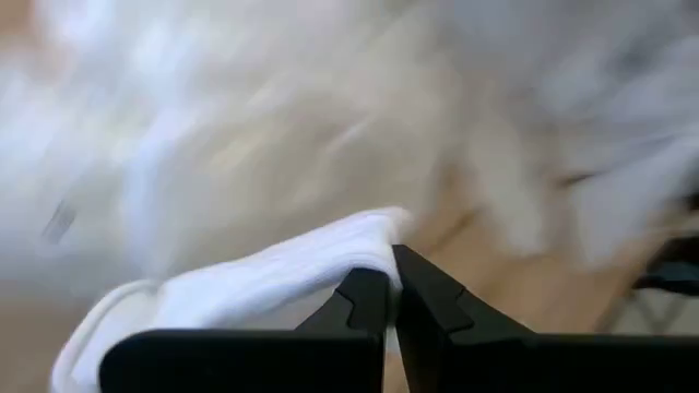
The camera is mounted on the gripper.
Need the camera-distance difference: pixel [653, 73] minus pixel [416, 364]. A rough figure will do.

About 28 cm.

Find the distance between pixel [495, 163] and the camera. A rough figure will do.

36 cm from the camera.

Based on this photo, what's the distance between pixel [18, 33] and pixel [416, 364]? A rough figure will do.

Around 24 cm, point to point.

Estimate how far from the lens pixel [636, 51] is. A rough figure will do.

Depth: 37 cm.

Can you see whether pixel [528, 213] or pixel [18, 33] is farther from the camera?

Pixel [528, 213] is further.

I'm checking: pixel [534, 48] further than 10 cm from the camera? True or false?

true

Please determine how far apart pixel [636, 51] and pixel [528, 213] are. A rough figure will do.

Roughly 20 cm.

